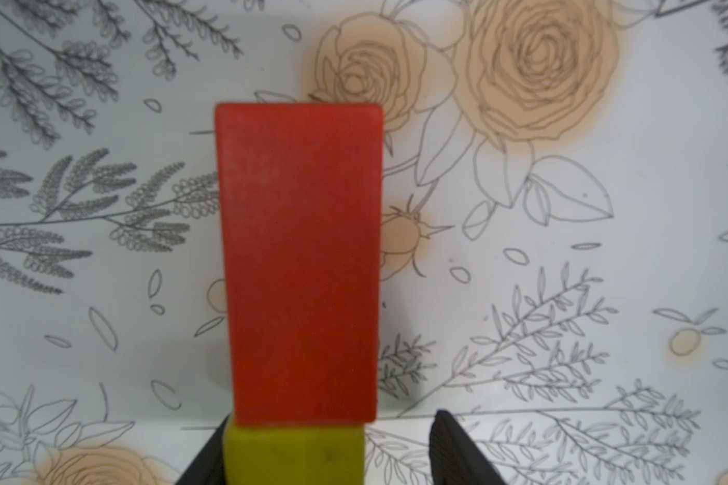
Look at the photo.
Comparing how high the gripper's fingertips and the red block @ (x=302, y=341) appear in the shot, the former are lower.
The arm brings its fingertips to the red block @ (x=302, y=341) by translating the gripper 1 cm to the left, 4 cm up and 1 cm back.
